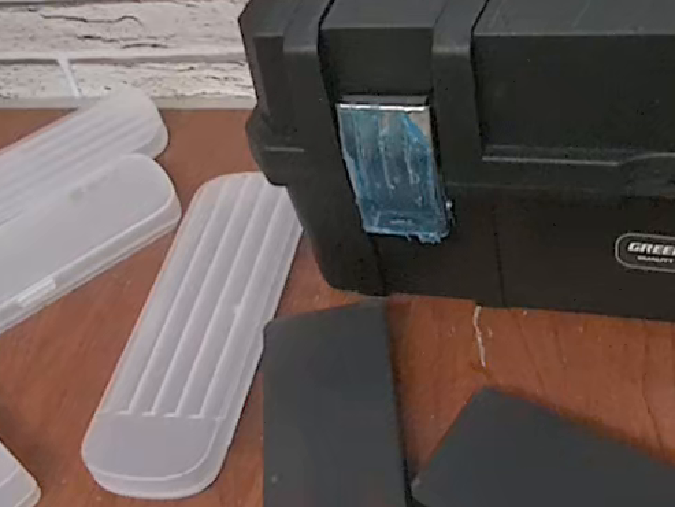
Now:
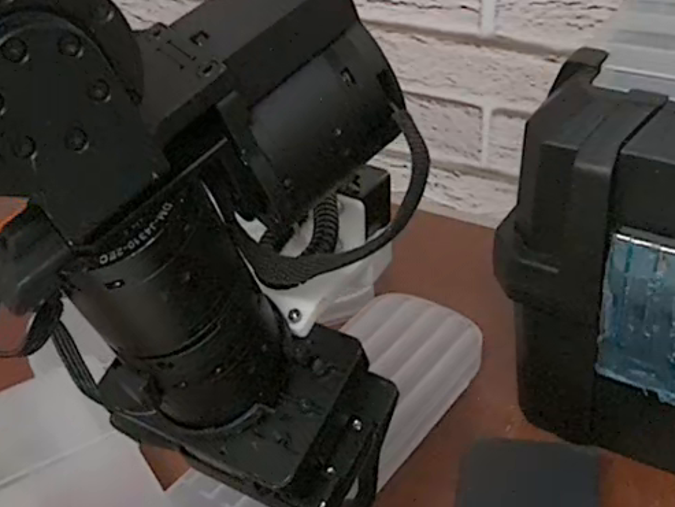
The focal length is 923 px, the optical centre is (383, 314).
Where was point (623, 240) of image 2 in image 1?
[346, 108]
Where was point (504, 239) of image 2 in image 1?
[254, 131]
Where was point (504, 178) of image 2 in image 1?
hidden
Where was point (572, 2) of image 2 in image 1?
out of view
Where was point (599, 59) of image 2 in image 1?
out of view
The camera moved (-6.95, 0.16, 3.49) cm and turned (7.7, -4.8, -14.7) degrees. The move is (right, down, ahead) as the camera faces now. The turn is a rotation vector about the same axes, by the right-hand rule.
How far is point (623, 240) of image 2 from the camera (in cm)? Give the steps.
In image 1: (346, 108)
Lens distortion: small, but non-square pixels can throw off triangulation
Depth by eye ≈ 39.9 cm
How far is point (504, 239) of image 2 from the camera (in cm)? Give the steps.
In image 1: (254, 131)
Lens distortion: small, but non-square pixels can throw off triangulation
Depth by eye ≈ 45.0 cm
